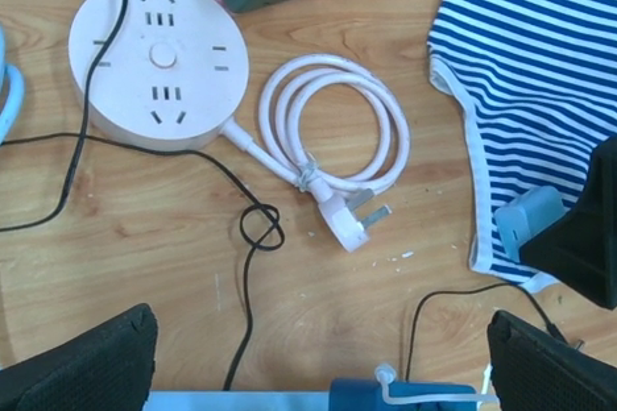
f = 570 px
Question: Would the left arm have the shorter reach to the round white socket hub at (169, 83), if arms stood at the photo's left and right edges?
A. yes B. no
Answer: A

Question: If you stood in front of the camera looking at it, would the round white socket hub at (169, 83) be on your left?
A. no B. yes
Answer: A

